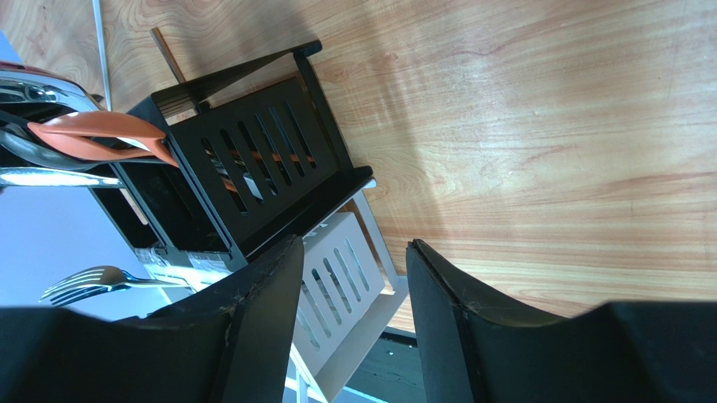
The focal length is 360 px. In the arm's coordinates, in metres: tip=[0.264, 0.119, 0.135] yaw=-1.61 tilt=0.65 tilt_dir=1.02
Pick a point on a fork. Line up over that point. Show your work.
Fork: pixel (93, 281)
Spot straight below the gripper: (460, 138)
Gap right in the image ≈ -0.232 m
Gap up in the image ≈ -0.117 m
Image right, in the arm's axes = (cos(yaw), sin(yaw)) = (cos(-1.61), sin(-1.61)) = (-0.039, -0.999)
Image up, in the arm's axes = (-sin(yaw), cos(yaw)) = (0.999, -0.039)
Move = gap right * image right + gap up * image up = -0.232 * (-0.039, -0.999) + (-0.117) * (0.999, -0.039) = (-0.108, 0.236) m
Target = tip + move = (0.264, 0.119) + (-0.108, 0.236) = (0.156, 0.355) m
Distance to move = sqrt((-0.108)^2 + 0.236^2) = 0.260 m
Lined up to begin with (within 0.02 m)? 0.260 >= 0.02, so no
